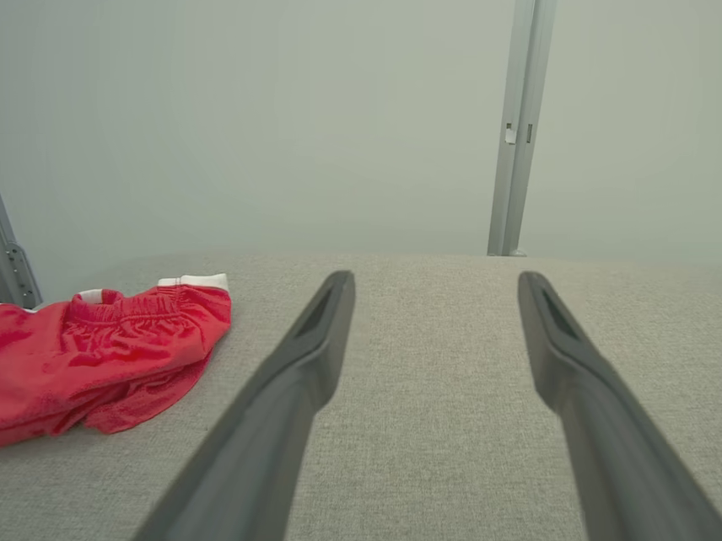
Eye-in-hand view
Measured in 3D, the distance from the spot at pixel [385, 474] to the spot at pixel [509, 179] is 67 centimeters.
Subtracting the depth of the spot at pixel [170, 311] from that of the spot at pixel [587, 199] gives 44 centimeters.
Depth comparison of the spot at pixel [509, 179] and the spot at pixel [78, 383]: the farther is the spot at pixel [509, 179].
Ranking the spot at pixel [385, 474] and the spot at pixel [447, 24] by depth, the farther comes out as the spot at pixel [447, 24].
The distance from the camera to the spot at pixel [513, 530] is 21 centimeters.
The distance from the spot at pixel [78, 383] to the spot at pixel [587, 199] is 84 centimeters.
